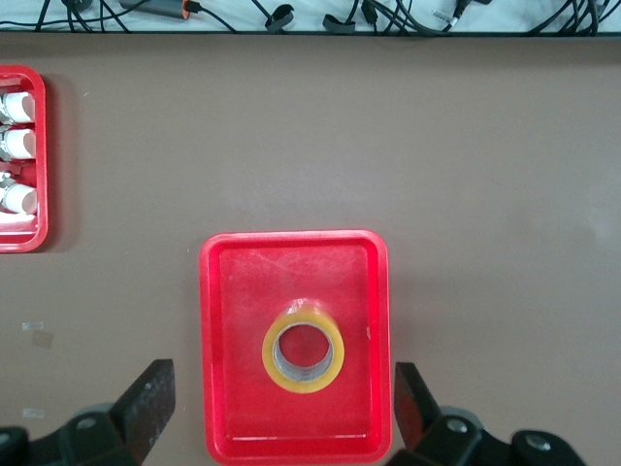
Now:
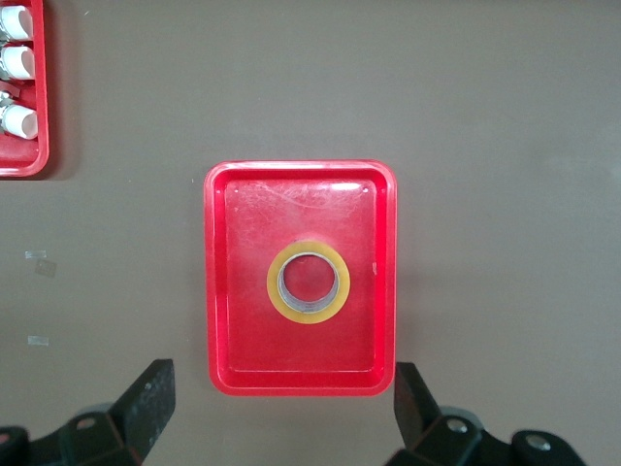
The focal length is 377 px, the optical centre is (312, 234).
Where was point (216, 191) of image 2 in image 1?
[211, 261]
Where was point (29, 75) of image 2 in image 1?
[30, 155]
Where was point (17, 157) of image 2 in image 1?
[17, 233]
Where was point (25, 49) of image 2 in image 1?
[27, 132]
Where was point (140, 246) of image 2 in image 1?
[136, 315]
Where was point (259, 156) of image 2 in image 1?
[252, 226]
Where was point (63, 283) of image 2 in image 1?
[59, 355]
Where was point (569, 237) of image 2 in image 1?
[558, 296]
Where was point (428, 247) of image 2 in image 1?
[420, 310]
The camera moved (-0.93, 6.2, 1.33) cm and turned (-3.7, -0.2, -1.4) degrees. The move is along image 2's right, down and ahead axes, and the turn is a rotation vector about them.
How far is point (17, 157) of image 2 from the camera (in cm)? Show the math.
Same point in image 1: (17, 233)
Lens distortion: small
Corrected for the turn = (17, 233) rotated by (3.7, 0.2, 1.4) degrees = (19, 201)
Parallax in y = 201 − 157 = 44 px
Pixels from centre = 201 − 234 = -33 px
Depth = (focal length × move down − pixels from centre × move ahead) / parallax = (377 × 6.2 − (-33) × 1.33) / 44 = (2337.4 − (-43.89)) / 44 = 2381.29 / 44 = 54.1 cm
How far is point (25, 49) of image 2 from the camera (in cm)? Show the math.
Same point in image 1: (27, 132)
Lens distortion: small
Corrected for the turn = (27, 132) rotated by (3.7, 0.2, 1.4) degrees = (26, 99)
Parallax in y = 99 − 49 = 50 px
Pixels from centre = 99 − 234 = -135 px
Depth = (focal length × move down − pixels from centre × move ahead) / parallax = (377 × 6.2 − (-135) × 1.33) / 50 = (2337.4 − (-179.55)) / 50 = 2516.95 / 50 = 50.3 cm
